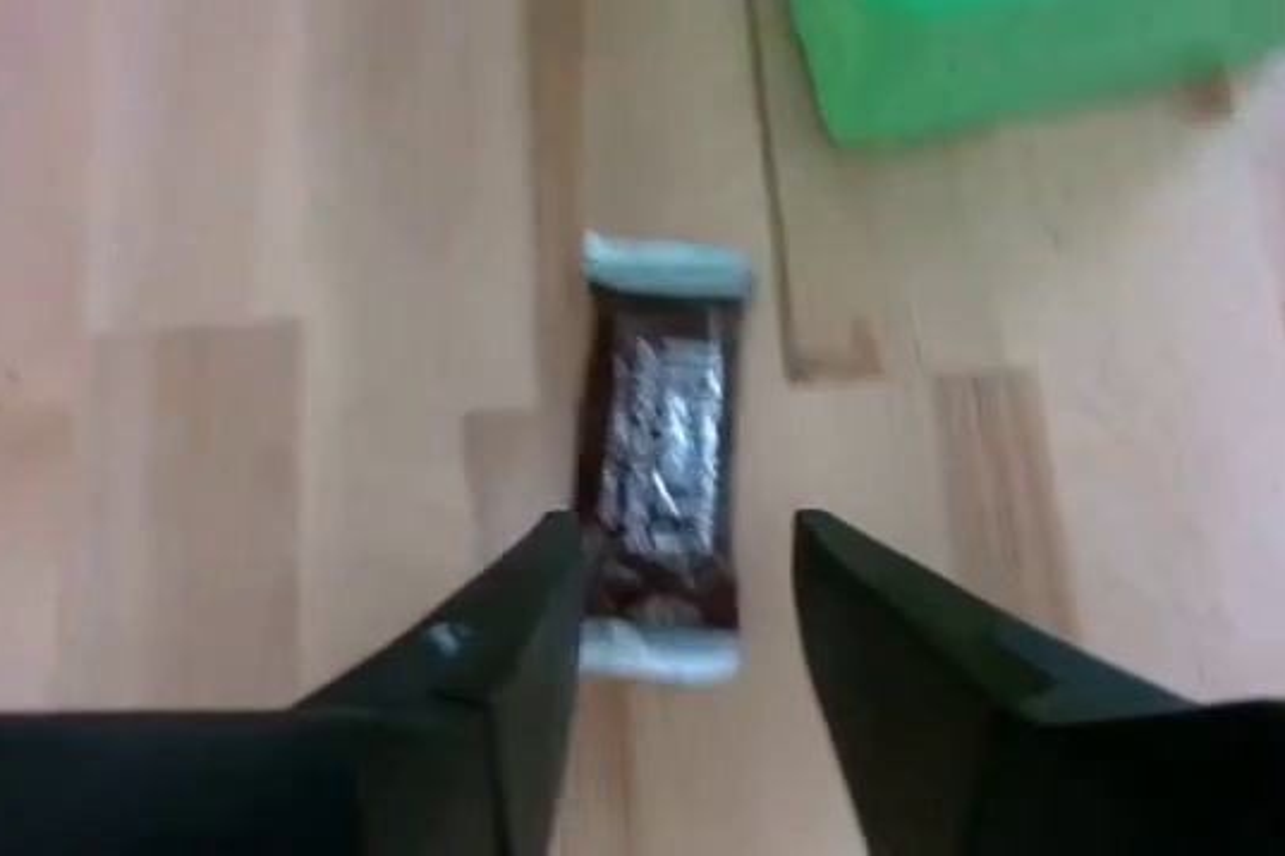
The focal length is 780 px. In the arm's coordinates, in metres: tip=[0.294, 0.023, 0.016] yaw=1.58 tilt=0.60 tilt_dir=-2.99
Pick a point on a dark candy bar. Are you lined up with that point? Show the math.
Dark candy bar: at (659, 496)
Going straight down, the gripper lands at: (708, 562)
Error right in the picture ≈ -0.008 m
Error up in the picture ≈ 0.010 m
Picture right, in the arm's axes = (cos(yaw), sin(yaw)) = (cos(1.58), sin(1.58)) = (-0.009, 1.000)
Picture up, in the arm's axes = (-sin(yaw), cos(yaw)) = (-1.000, -0.009)
Move = error right × picture right + error up × picture up = -0.008 × (-0.009, 1.000) + 0.010 × (-1.000, -0.009) = (-0.010, -0.008) m
Target = tip + move = (0.294, 0.023) + (-0.010, -0.008) = (0.284, 0.015) m
Distance to move = √((-0.010)² + (-0.008)²) = 0.013 m
Lined up (within 0.02 m)? 0.013 < 0.02, so yes
